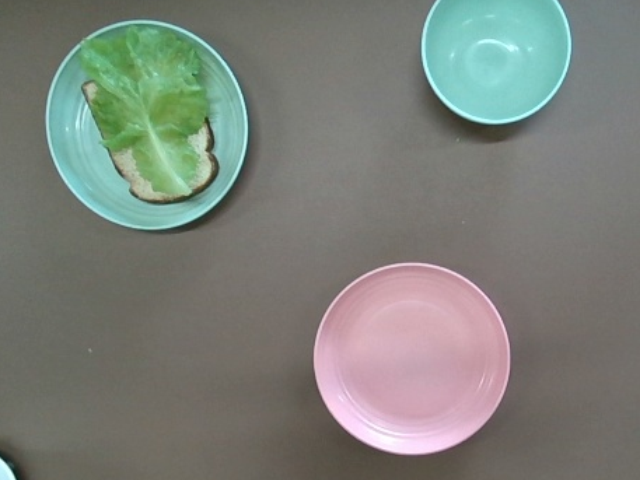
Any idea how wide the pink dish at (412, 358) is in mm? Digits only.
Answer: 197
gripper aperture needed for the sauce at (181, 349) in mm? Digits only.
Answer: Sauce not visible
